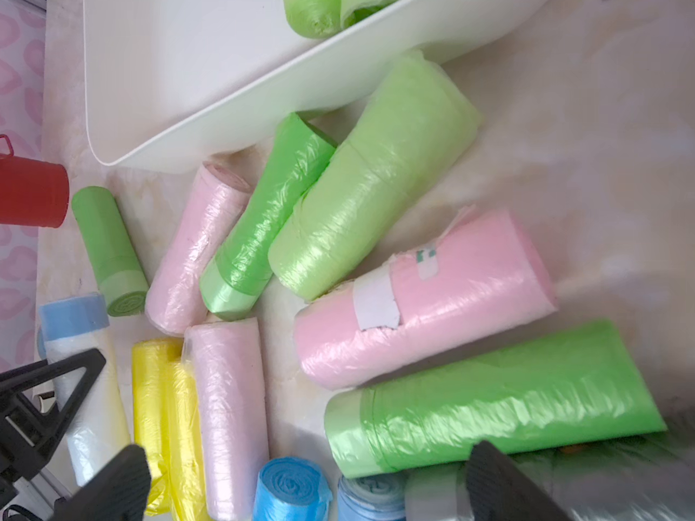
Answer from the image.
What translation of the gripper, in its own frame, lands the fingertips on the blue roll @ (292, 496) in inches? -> left by 0.2 inches, down by 5.9 inches, forward by 3.4 inches
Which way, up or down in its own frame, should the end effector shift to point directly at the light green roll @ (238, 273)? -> down
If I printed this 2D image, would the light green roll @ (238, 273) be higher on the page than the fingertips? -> yes
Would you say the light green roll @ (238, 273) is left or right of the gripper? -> left
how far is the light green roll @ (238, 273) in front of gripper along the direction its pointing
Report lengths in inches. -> 6.6 inches
